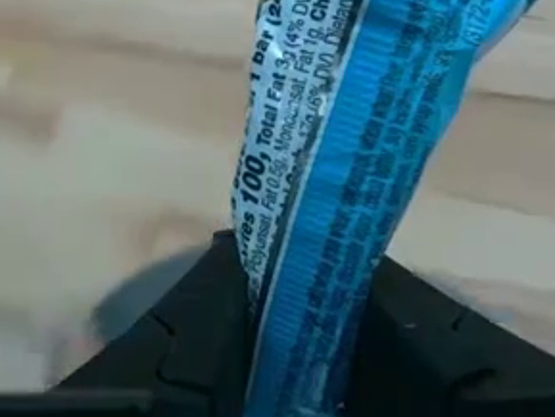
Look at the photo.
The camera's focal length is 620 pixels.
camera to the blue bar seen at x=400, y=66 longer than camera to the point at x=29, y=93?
no

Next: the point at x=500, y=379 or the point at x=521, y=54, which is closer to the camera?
the point at x=500, y=379

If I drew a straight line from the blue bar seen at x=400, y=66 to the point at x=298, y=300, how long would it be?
3.3 cm

